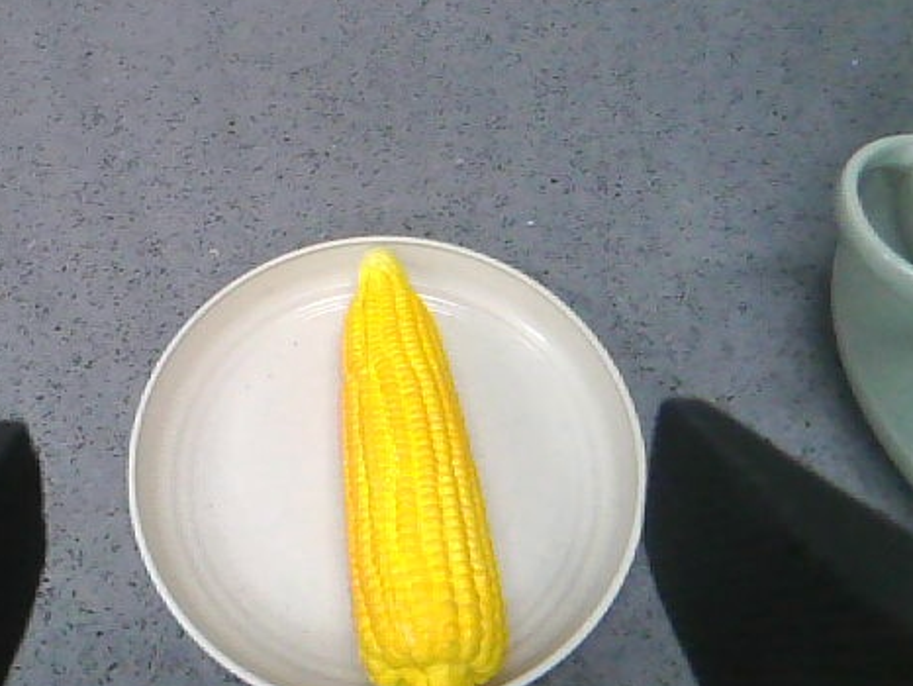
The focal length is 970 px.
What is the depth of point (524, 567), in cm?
36.1
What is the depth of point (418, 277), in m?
0.43
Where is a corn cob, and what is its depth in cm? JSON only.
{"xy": [428, 600], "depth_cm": 31.1}
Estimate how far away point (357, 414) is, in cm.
36.4
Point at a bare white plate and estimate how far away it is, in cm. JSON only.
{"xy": [236, 483], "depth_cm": 38.3}
